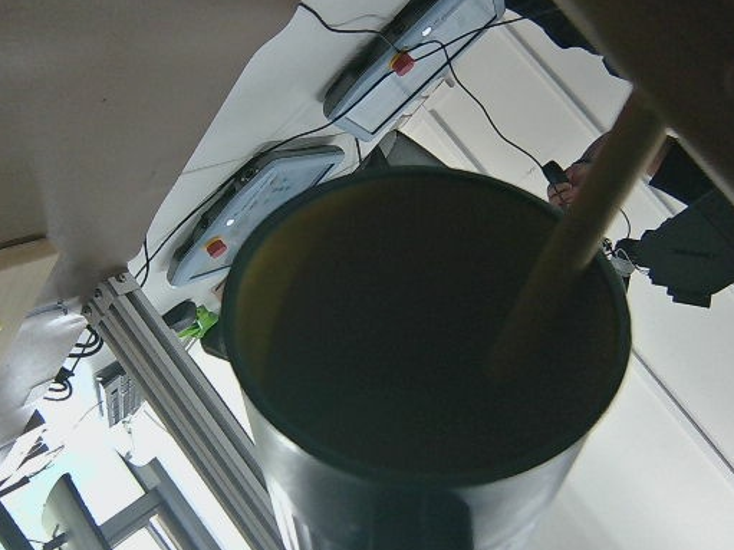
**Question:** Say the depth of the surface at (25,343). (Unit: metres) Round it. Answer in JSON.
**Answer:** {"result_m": 0.65}

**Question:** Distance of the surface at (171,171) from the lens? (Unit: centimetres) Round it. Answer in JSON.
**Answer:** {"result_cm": 55}

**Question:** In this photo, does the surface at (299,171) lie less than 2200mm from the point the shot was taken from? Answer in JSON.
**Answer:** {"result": true}

